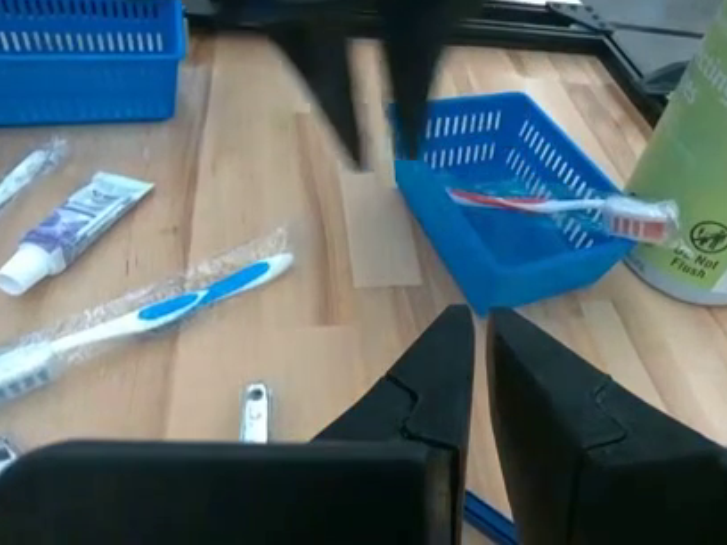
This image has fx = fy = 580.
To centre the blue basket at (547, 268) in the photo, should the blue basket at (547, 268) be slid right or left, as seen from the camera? left
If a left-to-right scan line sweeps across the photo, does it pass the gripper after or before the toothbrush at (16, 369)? after
